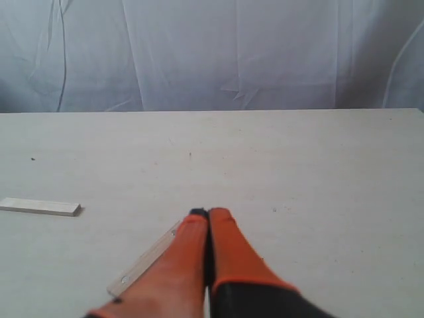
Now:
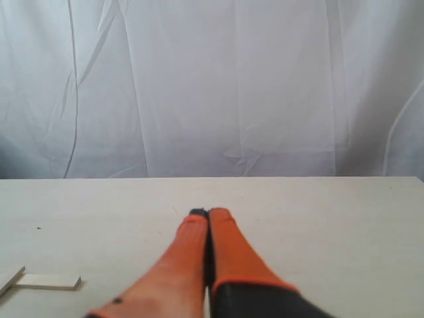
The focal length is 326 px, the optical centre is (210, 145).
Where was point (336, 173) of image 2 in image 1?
[336, 105]
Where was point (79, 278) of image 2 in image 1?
[79, 206]
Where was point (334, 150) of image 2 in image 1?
[335, 83]
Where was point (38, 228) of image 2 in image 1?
[32, 159]
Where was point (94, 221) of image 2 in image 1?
[90, 153]
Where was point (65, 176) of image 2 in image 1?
[58, 110]
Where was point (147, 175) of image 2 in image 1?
[142, 110]
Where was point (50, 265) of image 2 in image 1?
[48, 194]
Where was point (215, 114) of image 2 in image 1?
[212, 45]
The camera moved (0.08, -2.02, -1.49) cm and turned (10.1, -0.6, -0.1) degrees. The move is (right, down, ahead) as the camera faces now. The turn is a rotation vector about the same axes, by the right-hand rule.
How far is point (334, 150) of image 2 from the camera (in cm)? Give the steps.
In image 1: (335, 83)
Lens distortion: small
Without the rotation = (335, 83) rotated by (-10.1, 0.6, 0.1) degrees = (337, 141)
Shift in y = 141 - 150 = -9 px, too small to triangulate
Depth ≈ 80.5 cm
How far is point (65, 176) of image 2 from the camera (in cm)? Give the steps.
In image 1: (58, 110)
Lens distortion: small
Without the rotation = (58, 110) rotated by (-10.1, 0.6, 0.1) degrees = (63, 167)
Shift in y = 167 - 176 = -9 px, too small to triangulate
Depth ≈ 95.4 cm
